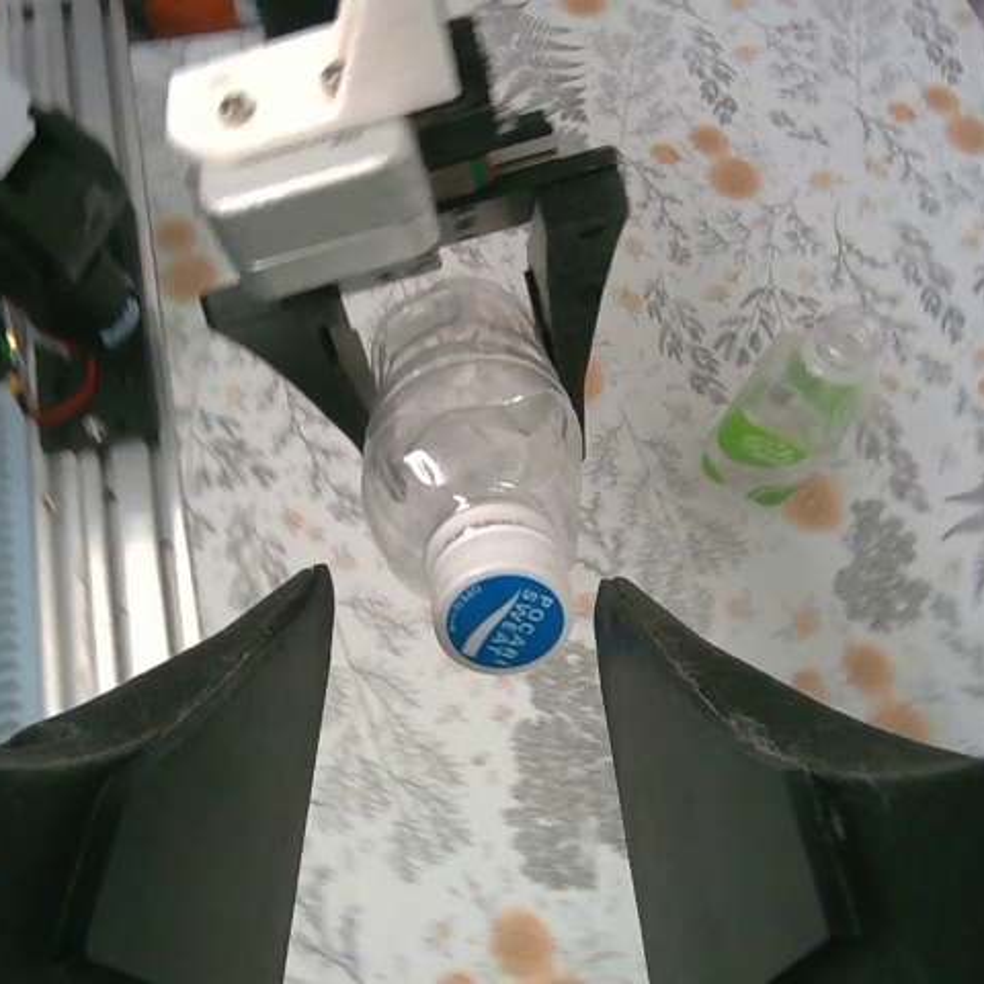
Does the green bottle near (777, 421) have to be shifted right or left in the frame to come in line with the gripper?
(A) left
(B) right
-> A
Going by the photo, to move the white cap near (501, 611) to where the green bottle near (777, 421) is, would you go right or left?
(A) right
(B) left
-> A
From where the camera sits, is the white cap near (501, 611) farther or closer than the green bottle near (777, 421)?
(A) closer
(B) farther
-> A
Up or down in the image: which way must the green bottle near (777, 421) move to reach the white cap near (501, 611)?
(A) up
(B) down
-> B
